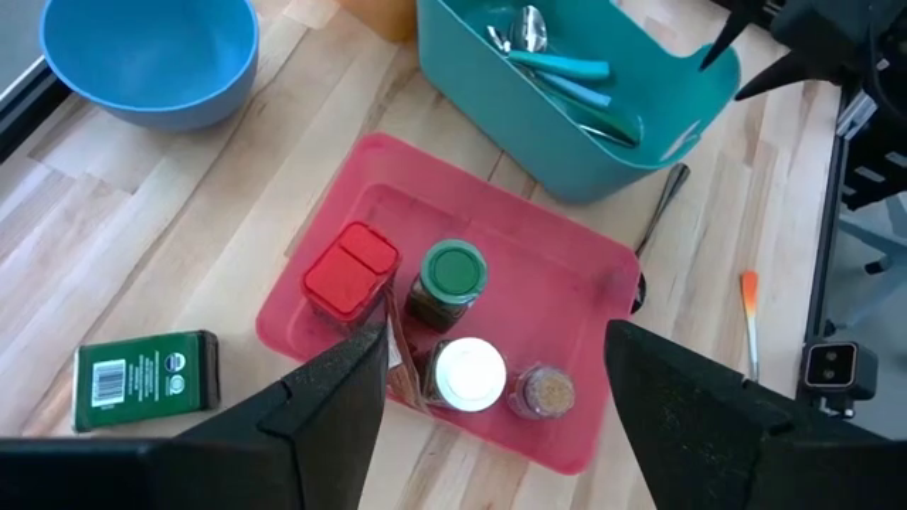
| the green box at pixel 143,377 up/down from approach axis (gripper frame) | down: 12.8 cm |
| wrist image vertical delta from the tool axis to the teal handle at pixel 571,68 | up: 7.9 cm |
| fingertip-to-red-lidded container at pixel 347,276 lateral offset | left: 8.5 cm |
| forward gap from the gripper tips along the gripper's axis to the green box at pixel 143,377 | 17.0 cm |
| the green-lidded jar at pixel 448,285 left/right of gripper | left |
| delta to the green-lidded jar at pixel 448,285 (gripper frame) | left: 1.6 cm; down: 6.1 cm; forward: 17.6 cm |
